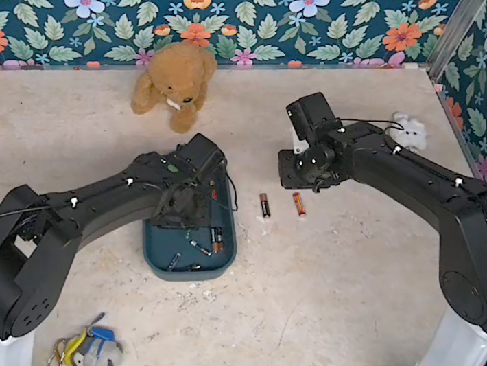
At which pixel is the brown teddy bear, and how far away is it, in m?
(176, 79), 0.978 m
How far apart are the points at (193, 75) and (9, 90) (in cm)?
47.7
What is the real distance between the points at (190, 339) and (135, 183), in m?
0.365
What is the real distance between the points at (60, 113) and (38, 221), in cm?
63.0
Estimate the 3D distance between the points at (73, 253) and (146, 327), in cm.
41.4
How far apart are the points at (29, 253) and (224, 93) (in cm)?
56.0
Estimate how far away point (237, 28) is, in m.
1.187
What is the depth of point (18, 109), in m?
1.155
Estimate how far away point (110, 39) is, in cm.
119.7
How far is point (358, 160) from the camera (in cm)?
66.0
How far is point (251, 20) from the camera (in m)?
1.169
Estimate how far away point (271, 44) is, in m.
1.221
